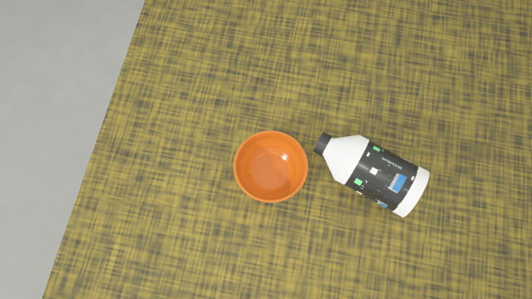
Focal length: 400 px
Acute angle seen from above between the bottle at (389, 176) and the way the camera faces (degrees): 58
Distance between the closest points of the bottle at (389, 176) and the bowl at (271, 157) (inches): 0.4
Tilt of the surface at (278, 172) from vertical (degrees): 90
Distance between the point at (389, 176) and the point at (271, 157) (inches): 6.4
